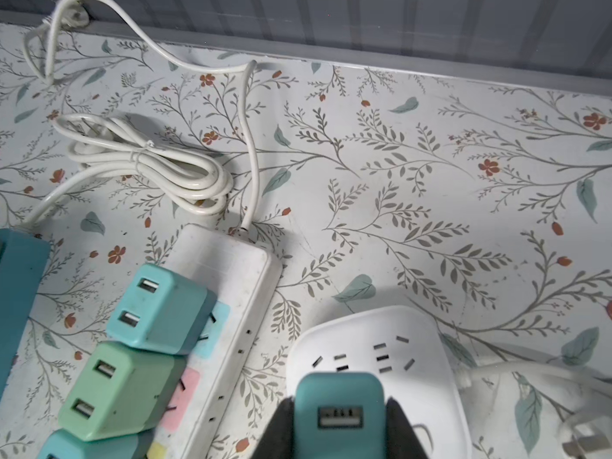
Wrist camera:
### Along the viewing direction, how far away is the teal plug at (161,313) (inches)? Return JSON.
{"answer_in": 6.2}

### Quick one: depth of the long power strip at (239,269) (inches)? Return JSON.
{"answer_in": 8.2}

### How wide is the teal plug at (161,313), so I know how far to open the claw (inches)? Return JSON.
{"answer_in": 1.9}

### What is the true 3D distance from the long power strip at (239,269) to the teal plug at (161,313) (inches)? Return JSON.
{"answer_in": 2.3}

